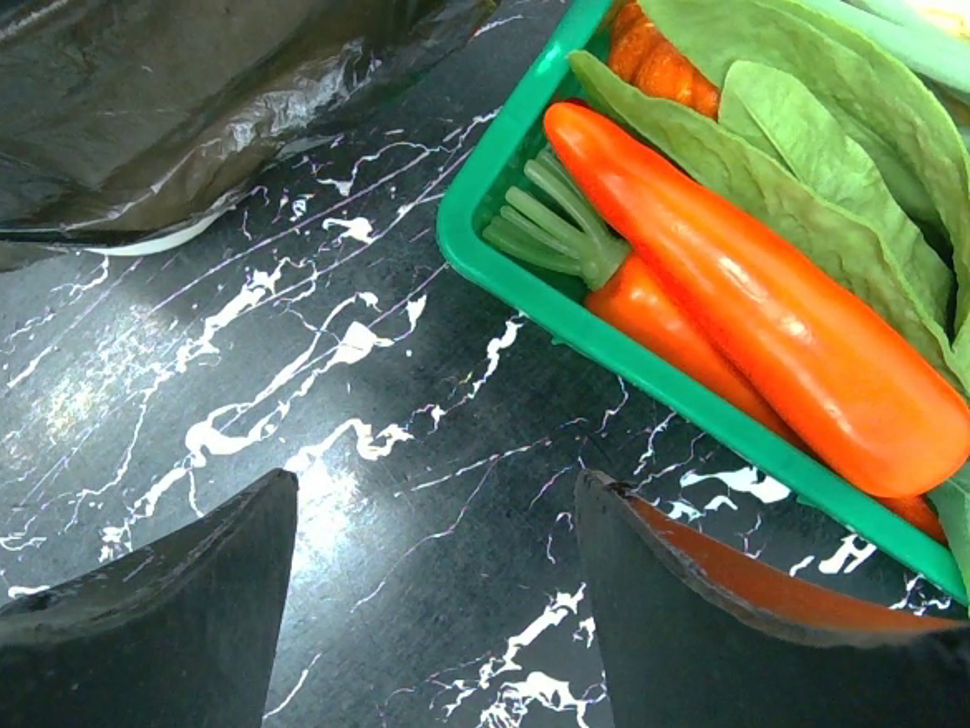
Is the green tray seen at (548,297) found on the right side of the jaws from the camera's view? yes
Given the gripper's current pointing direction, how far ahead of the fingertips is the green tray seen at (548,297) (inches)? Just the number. 3.4
